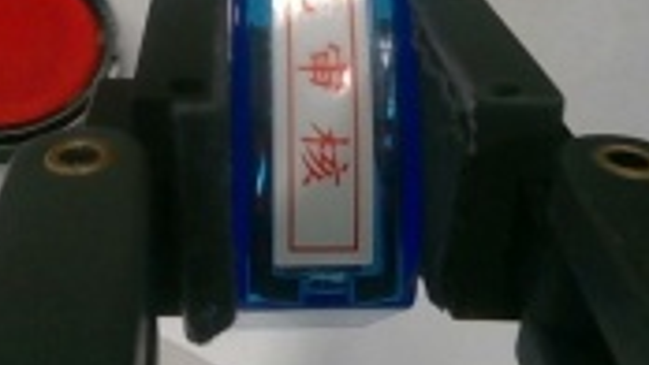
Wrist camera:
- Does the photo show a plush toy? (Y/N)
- N.
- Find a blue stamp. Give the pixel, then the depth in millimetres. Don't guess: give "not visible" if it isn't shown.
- (322, 117), 99 mm
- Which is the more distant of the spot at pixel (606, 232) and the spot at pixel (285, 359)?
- The spot at pixel (285, 359).
